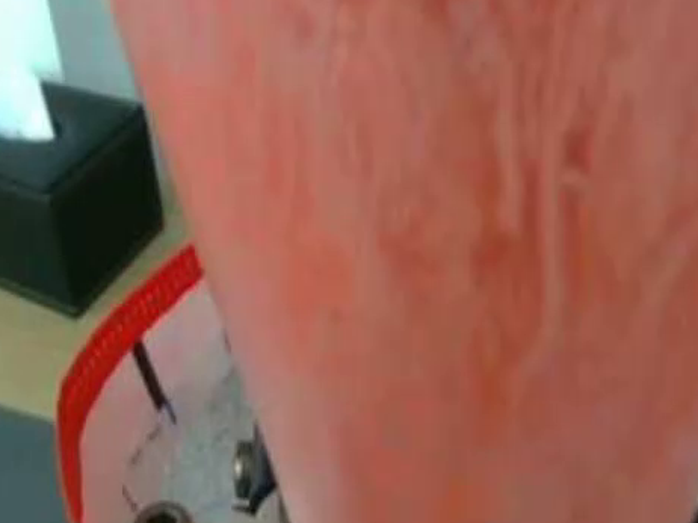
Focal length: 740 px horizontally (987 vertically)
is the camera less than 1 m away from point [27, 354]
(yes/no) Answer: Yes.
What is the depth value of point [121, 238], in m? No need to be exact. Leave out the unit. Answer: 0.63
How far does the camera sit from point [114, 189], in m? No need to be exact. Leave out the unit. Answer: 0.61
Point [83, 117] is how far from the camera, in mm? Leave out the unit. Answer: 625
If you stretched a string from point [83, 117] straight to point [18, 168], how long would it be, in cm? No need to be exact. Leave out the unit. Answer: 7
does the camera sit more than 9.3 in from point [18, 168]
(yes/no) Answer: Yes.
